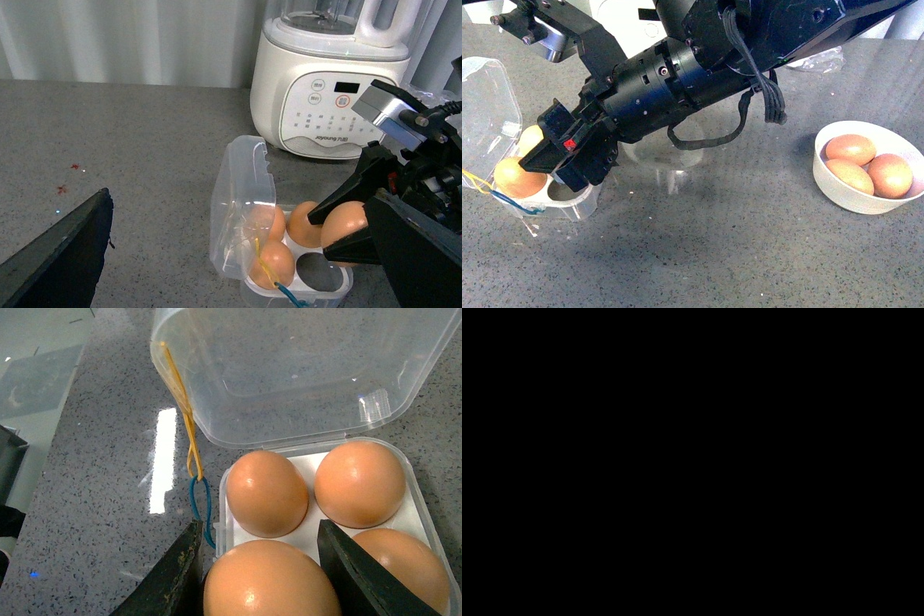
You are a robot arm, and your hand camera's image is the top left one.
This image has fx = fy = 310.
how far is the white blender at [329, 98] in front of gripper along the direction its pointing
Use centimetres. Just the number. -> 30
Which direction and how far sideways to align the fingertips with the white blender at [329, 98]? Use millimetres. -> right by 148
